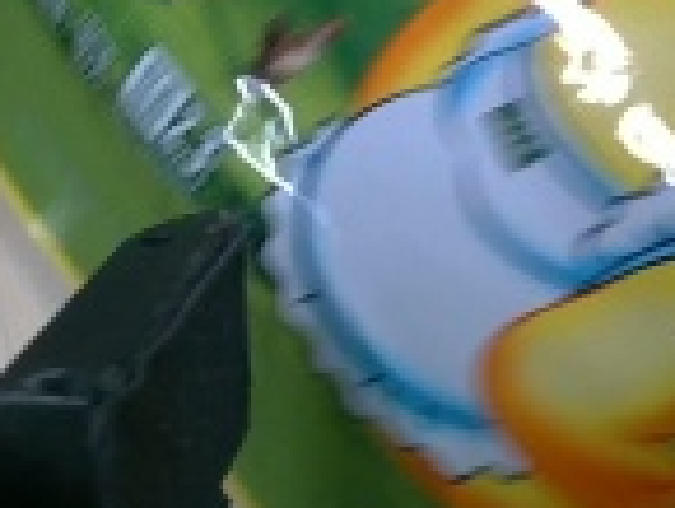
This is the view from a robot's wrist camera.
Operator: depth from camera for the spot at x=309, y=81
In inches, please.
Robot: 4.7 in
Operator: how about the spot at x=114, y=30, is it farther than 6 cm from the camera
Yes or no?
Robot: yes
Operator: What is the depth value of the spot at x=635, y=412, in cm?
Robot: 10.6 cm
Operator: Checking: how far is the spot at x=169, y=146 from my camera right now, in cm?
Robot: 12.9 cm
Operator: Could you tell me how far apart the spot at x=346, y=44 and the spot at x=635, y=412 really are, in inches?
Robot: 2.1 in
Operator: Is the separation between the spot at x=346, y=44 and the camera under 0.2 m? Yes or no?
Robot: yes
